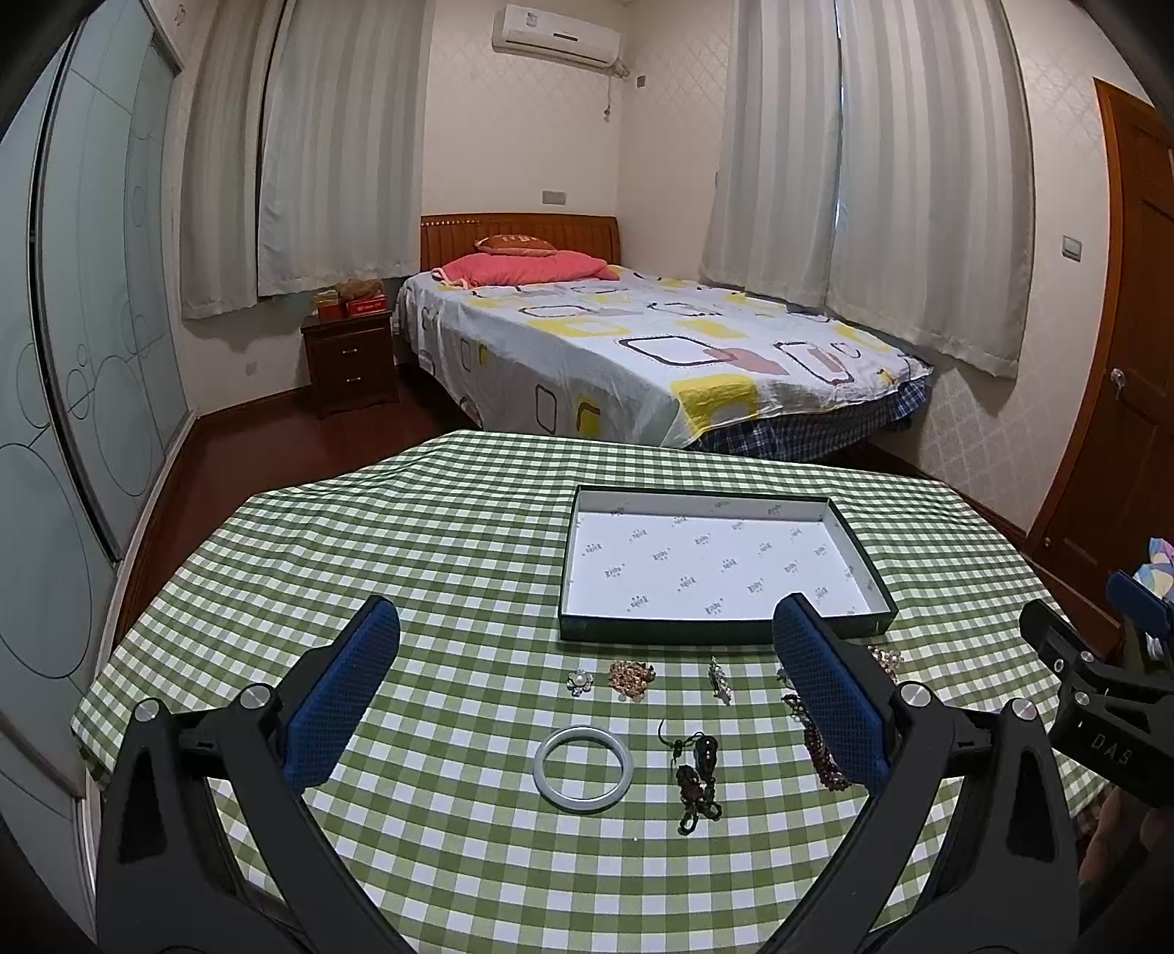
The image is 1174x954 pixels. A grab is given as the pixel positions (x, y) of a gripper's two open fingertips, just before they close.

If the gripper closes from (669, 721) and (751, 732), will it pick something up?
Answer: No

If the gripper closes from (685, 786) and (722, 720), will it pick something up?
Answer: No

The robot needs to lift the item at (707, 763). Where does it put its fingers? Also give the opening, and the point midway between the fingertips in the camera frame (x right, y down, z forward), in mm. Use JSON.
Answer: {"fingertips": [[671, 747], [737, 757]], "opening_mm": 51, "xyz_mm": [85, 204, 276]}

